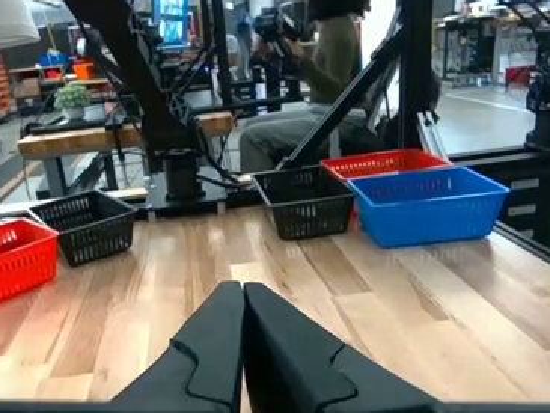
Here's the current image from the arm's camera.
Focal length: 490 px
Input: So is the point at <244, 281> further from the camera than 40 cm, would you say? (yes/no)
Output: Yes
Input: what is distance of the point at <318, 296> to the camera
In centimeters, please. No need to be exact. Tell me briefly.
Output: In this image, the depth of the point at <318, 296> is roughly 51 cm.
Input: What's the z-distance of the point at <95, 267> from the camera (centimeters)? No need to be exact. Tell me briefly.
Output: In this image, the depth of the point at <95, 267> is roughly 60 cm.
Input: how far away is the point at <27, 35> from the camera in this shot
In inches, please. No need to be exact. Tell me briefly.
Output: The point at <27, 35> appears at a camera distance of 23 in.
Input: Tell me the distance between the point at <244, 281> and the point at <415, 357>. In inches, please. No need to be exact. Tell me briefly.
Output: The straight-line distance between the point at <244, 281> and the point at <415, 357> is 8 in.
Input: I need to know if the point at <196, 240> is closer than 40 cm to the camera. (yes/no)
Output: No
